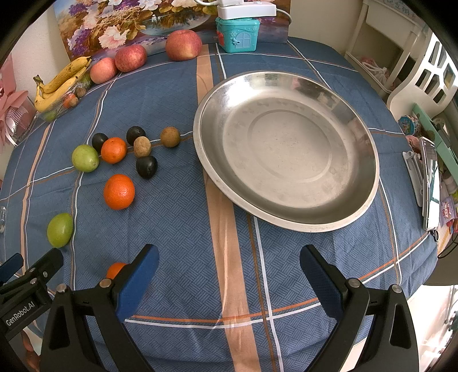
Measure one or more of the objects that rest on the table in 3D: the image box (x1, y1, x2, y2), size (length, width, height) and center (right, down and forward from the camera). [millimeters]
1. black oval fruit: [136, 156, 157, 179], [23, 22, 16], [-90, -20, 180] mm
2. brown round longan: [160, 126, 180, 148], [22, 20, 19], [-67, -55, 192] mm
3. black oval fruit: [126, 126, 146, 146], [25, 16, 18], [-119, -66, 197] mm
4. round metal tray: [194, 71, 379, 232], [222, 221, 31], [78, -61, 187] mm

